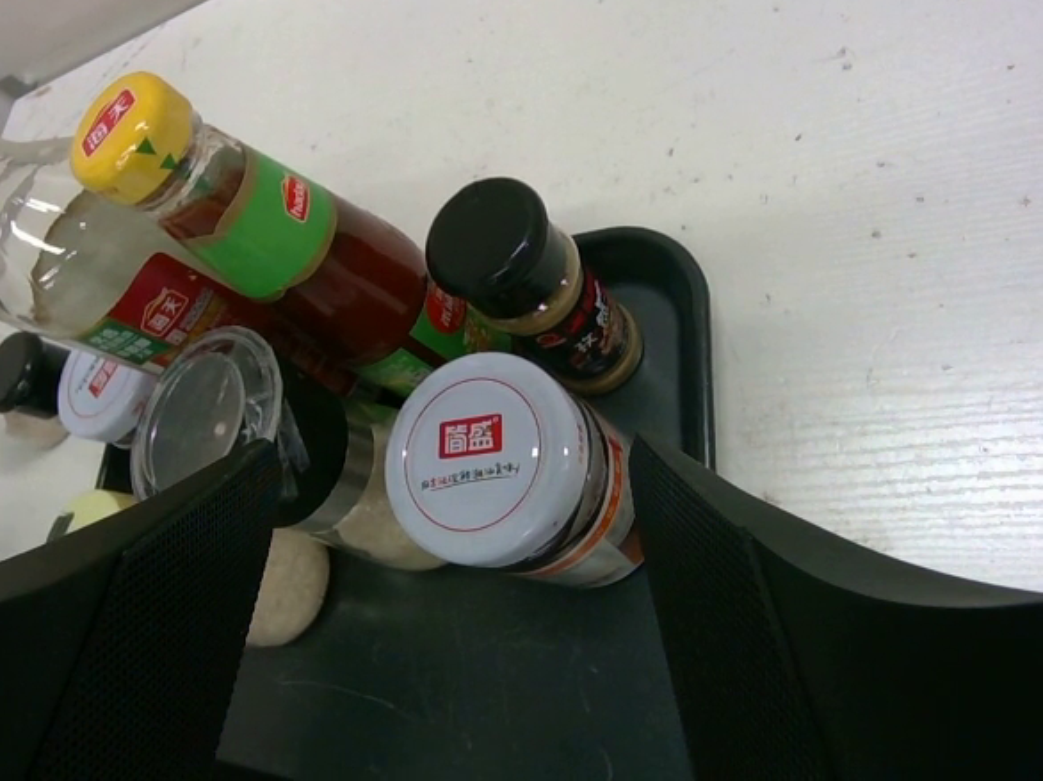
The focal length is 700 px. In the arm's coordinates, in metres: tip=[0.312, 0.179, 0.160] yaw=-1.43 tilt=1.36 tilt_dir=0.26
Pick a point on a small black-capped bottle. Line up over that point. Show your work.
Small black-capped bottle: at (495, 251)
Going straight down, the gripper lands at: (547, 498)
Error right in the image ≈ -0.005 m
Error up in the image ≈ 0.071 m
Image right, in the arm's axes = (cos(yaw), sin(yaw)) = (cos(-1.43), sin(-1.43)) = (0.140, -0.990)
Image up, in the arm's axes = (-sin(yaw), cos(yaw)) = (0.990, 0.140)
Move = error right · image right + error up · image up = -0.005 · (0.140, -0.990) + 0.071 · (0.990, 0.140) = (0.070, 0.015) m
Goal = tip + move = (0.312, 0.179) + (0.070, 0.015) = (0.382, 0.194) m
Length of the move = √(0.070² + 0.015²) = 0.072 m
Lined up already (within 0.02 m)? 0.072 ≥ 0.02, so no
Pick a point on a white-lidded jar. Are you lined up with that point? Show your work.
White-lidded jar: at (506, 474)
Going straight down, the gripper lands at: (547, 498)
Error right in the image ≈ -0.010 m
Error up in the image ≈ 0.007 m
Image right, in the arm's axes = (cos(yaw), sin(yaw)) = (cos(-1.43), sin(-1.43)) = (0.140, -0.990)
Image up, in the arm's axes = (-sin(yaw), cos(yaw)) = (0.990, 0.140)
Move = error right · image right + error up · image up = -0.010 · (0.140, -0.990) + 0.007 · (0.990, 0.140) = (0.006, 0.011) m
Goal = tip + move = (0.312, 0.179) + (0.006, 0.011) = (0.318, 0.190) m
Length of the move = √(0.006² + 0.011²) = 0.013 m
Lined up (within 0.02 m)? 0.013 < 0.02, so yes
